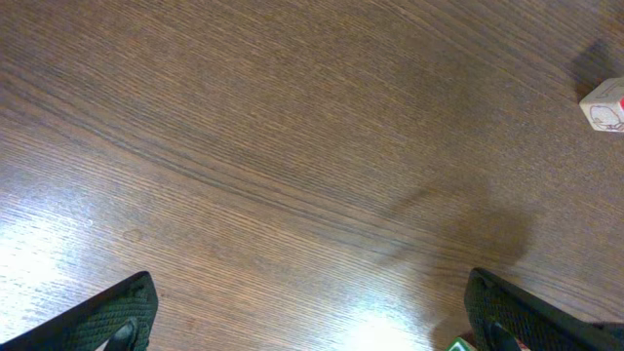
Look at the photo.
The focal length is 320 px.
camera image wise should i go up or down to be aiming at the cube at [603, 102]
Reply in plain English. Move up in the image.
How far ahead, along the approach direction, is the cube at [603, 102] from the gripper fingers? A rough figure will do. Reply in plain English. 16 centimeters in the pointing direction.
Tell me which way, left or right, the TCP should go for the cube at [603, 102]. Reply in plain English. Right, no doubt.
